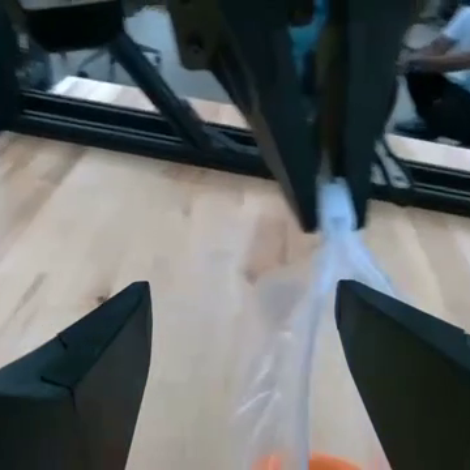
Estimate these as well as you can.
How long is a straight line from the fingertips to the plastic wrapper?
A: 49.6 centimetres
B: 11.4 centimetres
C: 23.8 centimetres
C
